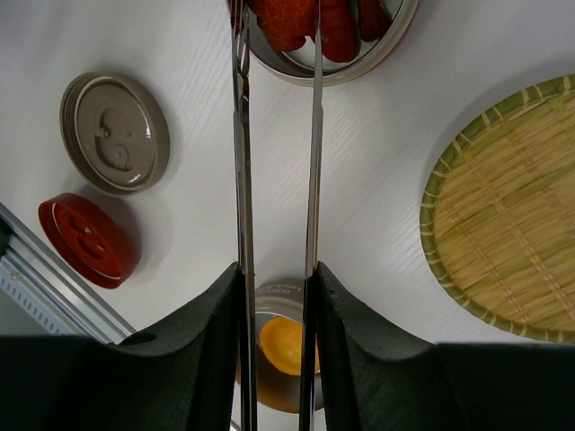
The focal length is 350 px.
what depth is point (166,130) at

31.9 cm

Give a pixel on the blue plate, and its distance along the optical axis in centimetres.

I can't see the blue plate here.

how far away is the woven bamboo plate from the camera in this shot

23.6 cm

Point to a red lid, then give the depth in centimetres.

(88,239), 38.8 cm

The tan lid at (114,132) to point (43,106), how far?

9.7 cm

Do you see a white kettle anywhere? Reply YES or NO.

NO

